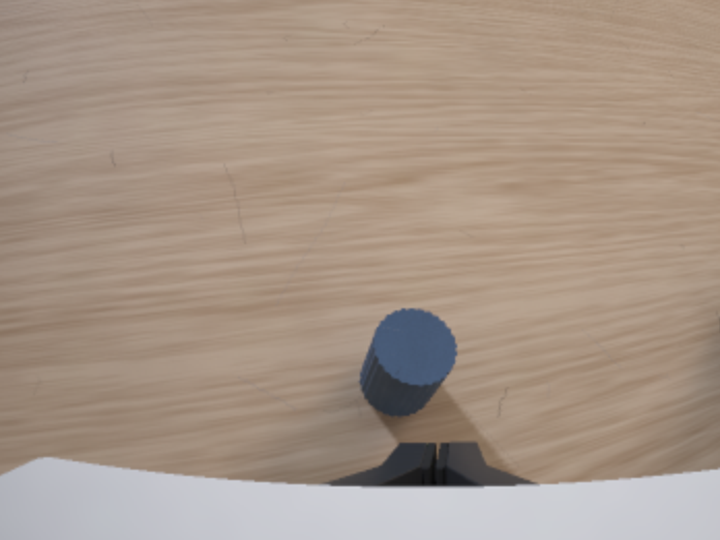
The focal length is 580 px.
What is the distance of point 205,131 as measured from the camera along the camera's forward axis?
0.196m

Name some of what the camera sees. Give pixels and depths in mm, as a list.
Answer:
- cap [406, 361]: 135 mm

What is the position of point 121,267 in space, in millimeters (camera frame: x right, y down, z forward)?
(-71, -1, 163)

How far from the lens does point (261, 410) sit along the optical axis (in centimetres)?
14.7

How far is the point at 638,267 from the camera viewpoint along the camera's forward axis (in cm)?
19.3

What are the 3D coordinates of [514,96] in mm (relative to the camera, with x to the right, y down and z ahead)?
(65, -75, 234)

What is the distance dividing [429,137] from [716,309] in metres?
0.129

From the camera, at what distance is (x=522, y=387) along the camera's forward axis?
16.1cm

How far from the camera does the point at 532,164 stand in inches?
8.37

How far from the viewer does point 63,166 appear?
0.179 m

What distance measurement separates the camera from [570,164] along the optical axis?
21.7 centimetres

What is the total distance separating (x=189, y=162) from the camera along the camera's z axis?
187mm

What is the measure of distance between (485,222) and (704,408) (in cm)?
10.0
